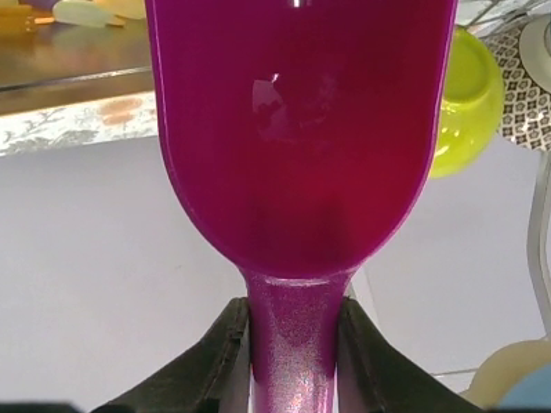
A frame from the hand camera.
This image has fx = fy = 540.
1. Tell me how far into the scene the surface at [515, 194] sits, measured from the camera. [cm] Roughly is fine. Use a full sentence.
In this image, the depth of the surface at [515, 194] is roughly 64 centimetres.
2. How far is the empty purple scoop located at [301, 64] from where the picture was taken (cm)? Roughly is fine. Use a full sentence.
From the lens, the empty purple scoop located at [301, 64] is about 11 centimetres away.
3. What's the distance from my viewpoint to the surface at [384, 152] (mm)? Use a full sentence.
The camera sees the surface at [384, 152] at a depth of 112 millimetres.
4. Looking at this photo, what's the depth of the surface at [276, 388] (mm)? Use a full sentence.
Seen from the camera, the surface at [276, 388] lies at a depth of 131 millimetres.
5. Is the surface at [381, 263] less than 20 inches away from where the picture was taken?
no
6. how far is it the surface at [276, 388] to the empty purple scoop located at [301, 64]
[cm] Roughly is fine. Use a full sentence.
The estimated distance from the empty purple scoop located at [301, 64] to the surface at [276, 388] is 8 centimetres.
